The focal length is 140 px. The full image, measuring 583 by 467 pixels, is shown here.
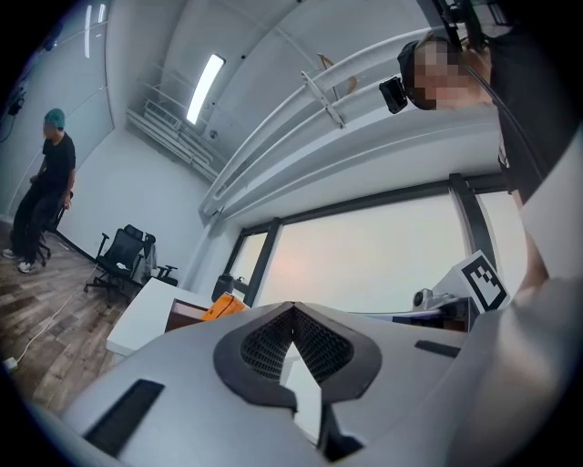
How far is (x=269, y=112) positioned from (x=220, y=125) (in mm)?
1053

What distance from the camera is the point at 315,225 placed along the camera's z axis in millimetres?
1314

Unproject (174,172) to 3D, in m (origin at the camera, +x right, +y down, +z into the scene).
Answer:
(-2.619, -1.361, 2.363)

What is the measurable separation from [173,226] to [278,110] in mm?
2948

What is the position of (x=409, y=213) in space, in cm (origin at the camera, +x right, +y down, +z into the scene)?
(78.0, -13.3, 74.8)

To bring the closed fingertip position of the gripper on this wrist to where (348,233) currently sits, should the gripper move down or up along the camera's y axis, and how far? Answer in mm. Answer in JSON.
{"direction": "up", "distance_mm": 52}

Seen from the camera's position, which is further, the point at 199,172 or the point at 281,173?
the point at 199,172

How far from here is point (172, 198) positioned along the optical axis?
7.692ft

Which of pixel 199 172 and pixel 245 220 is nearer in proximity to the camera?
pixel 245 220

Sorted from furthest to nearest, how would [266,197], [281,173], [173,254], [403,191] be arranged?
[173,254]
[266,197]
[281,173]
[403,191]

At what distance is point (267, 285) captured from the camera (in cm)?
136.1

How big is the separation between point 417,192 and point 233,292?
220.0 centimetres

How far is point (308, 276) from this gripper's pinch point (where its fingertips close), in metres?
1.038

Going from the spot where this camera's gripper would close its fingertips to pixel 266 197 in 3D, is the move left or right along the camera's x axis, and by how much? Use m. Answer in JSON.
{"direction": "left", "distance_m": 0.308}

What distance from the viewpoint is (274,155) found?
1.099m

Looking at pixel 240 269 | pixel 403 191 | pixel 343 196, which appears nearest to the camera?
pixel 403 191

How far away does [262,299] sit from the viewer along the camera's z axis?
1309 millimetres

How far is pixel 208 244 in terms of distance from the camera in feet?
8.706

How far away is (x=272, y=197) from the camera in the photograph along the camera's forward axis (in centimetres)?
139.8

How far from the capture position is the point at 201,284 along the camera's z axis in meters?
1.777

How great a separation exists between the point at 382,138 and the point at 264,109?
192.0cm

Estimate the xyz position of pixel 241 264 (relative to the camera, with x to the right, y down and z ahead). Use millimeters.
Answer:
(-739, 445, 1931)

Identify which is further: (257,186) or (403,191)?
(257,186)

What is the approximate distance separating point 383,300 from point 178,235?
341.6cm

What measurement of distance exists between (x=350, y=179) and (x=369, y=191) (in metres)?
0.190

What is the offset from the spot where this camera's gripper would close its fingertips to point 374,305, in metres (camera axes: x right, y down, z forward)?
(0.472, 0.360, 0.566)

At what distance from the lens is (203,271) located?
91.15 inches
